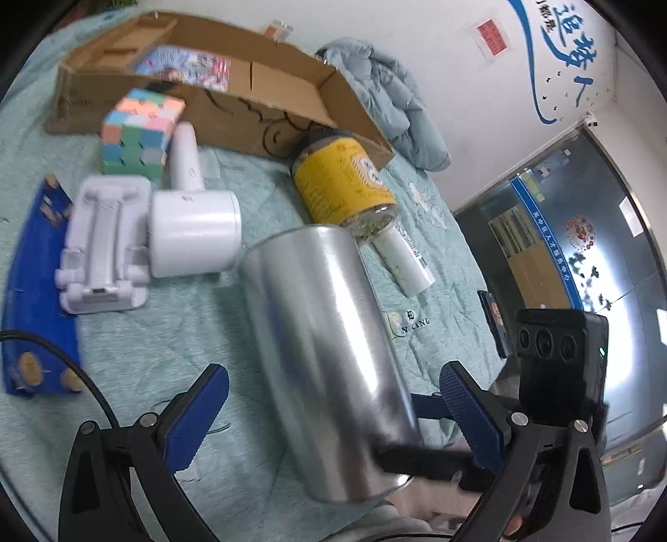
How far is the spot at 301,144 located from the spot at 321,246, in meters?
Roughly 0.194 meters in a straight line.
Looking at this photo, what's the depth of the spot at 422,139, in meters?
0.631 meters, roughly.
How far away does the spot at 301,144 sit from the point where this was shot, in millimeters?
I'd say 273 millimeters.
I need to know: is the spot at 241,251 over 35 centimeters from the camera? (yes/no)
no
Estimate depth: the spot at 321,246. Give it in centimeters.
15.3 centimeters, roughly.
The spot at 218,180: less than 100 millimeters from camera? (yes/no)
no
